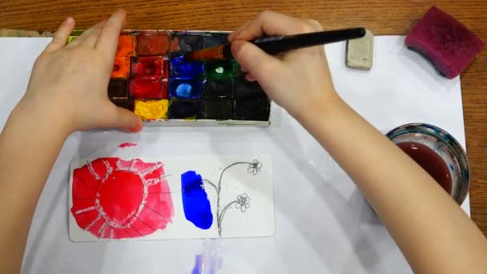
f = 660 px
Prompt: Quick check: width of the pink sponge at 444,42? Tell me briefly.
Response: Approximately 5.3 cm.

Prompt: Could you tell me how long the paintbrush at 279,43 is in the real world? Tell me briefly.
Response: 15.9 cm end to end.

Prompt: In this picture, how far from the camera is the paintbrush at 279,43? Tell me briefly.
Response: 58.2 cm or so.

